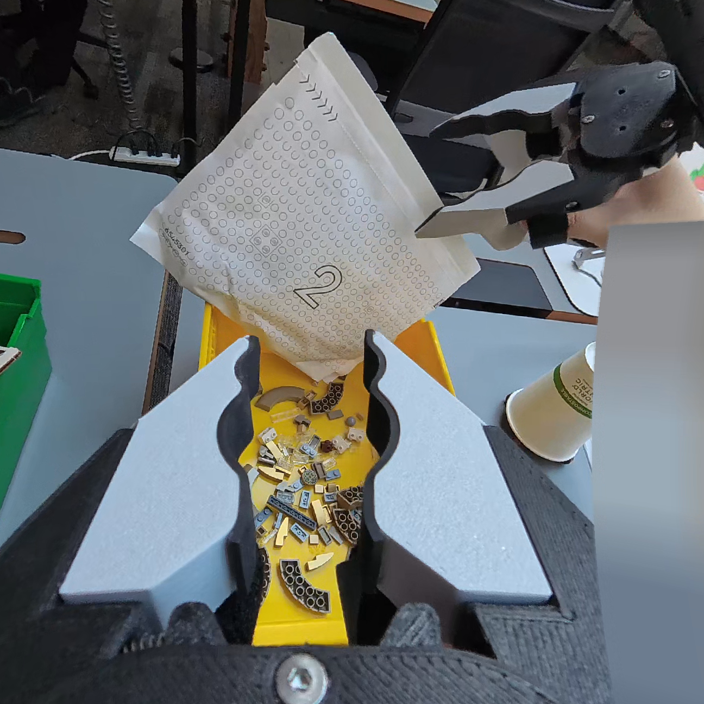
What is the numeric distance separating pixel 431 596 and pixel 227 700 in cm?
3.2

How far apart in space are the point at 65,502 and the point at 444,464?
7.0 centimetres

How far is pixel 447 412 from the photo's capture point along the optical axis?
10.0 cm

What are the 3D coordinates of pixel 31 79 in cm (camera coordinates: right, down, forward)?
(-132.4, -110.6, 174.9)

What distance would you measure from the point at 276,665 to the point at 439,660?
1.9cm

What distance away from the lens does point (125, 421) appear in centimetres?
37.3

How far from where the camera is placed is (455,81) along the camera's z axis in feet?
4.128

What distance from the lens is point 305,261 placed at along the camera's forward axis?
34.6cm

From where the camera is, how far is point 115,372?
39.9cm

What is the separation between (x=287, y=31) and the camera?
3006mm

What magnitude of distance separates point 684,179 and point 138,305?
1.542ft

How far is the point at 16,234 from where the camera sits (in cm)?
46.6

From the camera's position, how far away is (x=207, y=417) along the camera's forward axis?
3.68 inches

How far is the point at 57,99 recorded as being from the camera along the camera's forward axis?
75.04 inches

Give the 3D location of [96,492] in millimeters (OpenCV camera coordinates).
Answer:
(-47, 26, 74)

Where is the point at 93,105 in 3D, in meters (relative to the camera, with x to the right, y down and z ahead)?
(-1.193, -1.114, 1.969)
